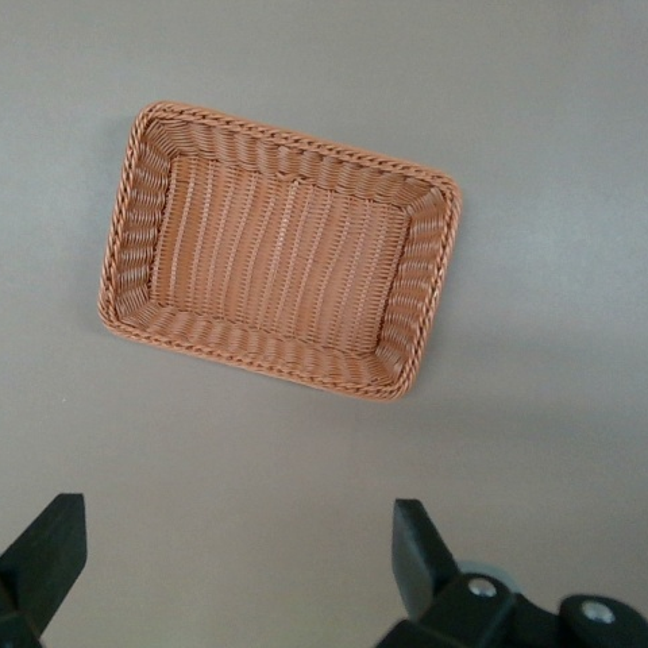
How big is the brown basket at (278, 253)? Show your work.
Real size ≈ 34.2 cm
Edges: (115, 210), (437, 294)
Size in pixels = √((437 - 115)² + (294 - 210)²) = 333 px
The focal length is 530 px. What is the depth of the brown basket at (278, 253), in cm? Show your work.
Depth = focal length × real size / size in pixels = 530 × 34.2 / 333 = 54.4 cm
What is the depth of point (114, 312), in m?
0.553
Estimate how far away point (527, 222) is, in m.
0.593
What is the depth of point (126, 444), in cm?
63.2
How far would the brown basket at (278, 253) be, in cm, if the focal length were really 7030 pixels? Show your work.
Depth = focal length × real size / size in pixels = 7030 × 34.2 / 333 = 722.0 cm
